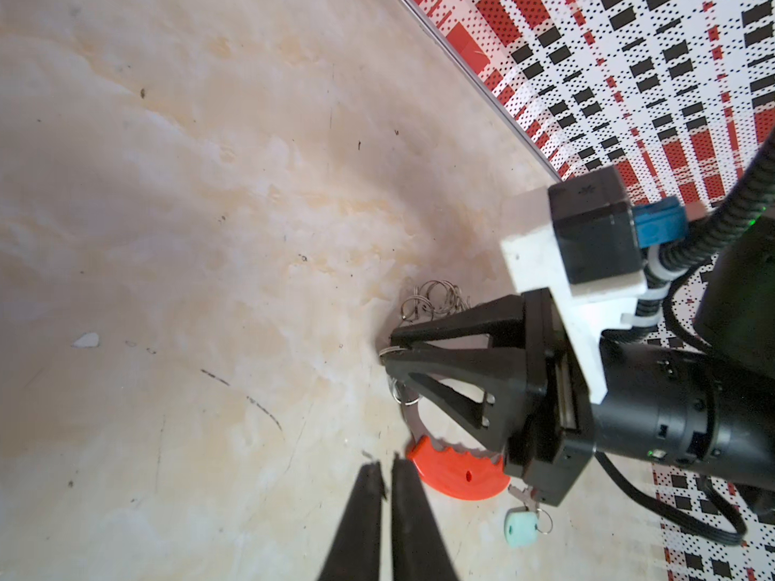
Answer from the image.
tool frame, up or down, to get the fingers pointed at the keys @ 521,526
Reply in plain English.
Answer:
You'd move down.
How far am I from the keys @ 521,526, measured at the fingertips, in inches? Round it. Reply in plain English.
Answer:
About 11in straight-line.
